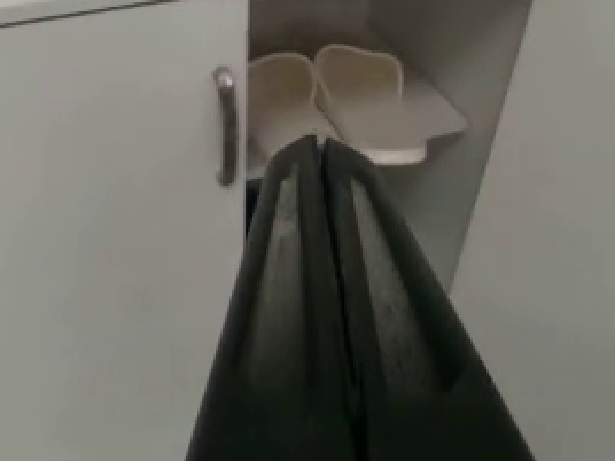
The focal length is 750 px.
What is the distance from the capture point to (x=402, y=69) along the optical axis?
68.2cm

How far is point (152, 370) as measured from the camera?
60.9 centimetres

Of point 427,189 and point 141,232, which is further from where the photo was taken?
point 427,189

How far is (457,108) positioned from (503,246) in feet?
0.434

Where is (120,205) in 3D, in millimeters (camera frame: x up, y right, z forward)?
(17, -122, 479)

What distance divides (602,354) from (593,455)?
13.8cm

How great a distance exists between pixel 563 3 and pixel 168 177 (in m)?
0.302

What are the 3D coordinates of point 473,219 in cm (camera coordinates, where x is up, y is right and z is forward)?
(1.1, 14.9, 69.2)

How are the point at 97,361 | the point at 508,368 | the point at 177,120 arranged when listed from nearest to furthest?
the point at 177,120
the point at 97,361
the point at 508,368

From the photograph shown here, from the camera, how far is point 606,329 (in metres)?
0.673

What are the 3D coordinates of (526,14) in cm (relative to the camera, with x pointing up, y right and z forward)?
(16.3, 16.4, 57.0)

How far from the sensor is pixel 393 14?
770 millimetres

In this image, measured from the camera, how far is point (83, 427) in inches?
24.33

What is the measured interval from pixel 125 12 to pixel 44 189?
12.2 centimetres

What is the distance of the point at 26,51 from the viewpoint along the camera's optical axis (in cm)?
38.3

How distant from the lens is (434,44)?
0.707 meters

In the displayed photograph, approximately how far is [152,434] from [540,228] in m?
0.385

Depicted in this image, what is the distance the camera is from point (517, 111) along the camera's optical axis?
0.600 m

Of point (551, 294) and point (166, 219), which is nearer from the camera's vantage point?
point (166, 219)

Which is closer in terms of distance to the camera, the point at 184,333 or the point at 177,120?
the point at 177,120

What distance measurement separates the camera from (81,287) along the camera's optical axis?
0.511m

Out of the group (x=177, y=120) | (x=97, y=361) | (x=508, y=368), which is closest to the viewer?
(x=177, y=120)

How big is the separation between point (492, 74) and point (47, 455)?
488 millimetres
